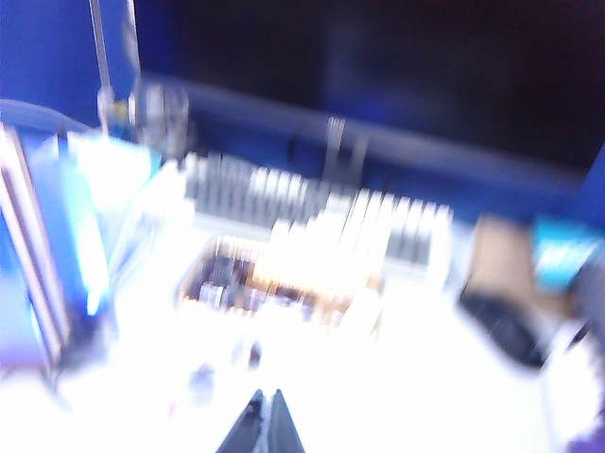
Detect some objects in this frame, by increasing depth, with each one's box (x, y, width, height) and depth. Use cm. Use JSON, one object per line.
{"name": "blue folder", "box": [0, 211, 44, 156], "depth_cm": 38.0}
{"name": "small black part", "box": [249, 343, 13, 26], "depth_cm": 46.3}
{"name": "black monitor", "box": [136, 0, 469, 170], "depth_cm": 48.1}
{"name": "small black part", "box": [459, 292, 86, 76], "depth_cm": 49.6}
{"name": "teal box", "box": [533, 216, 72, 77], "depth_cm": 58.1}
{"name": "brown cardboard box", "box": [465, 216, 106, 101], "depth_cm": 60.0}
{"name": "white keyboard", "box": [185, 155, 268, 114], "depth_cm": 66.3}

